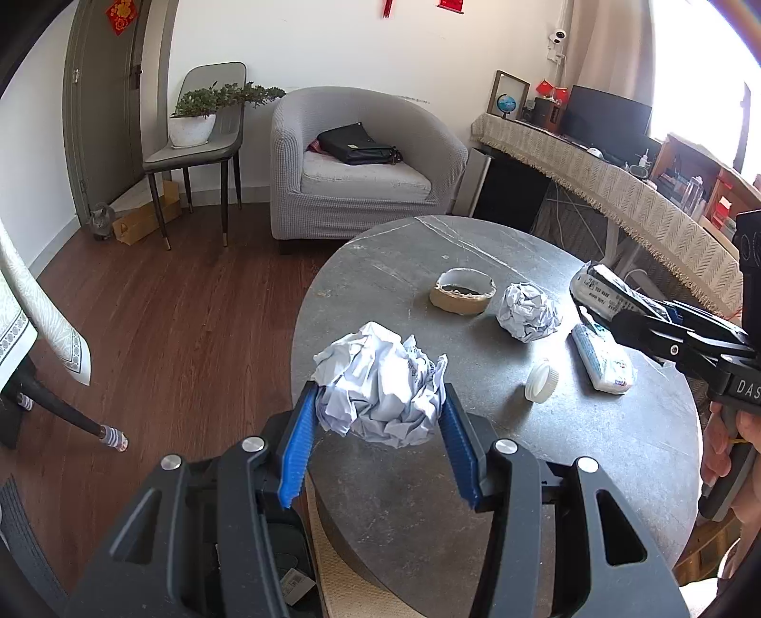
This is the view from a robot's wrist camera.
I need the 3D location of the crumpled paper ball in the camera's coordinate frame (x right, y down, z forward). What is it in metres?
(0.001, 0.025, 0.107)

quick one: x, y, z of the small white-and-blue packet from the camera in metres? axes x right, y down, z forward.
(0.192, 0.038, 0.195)

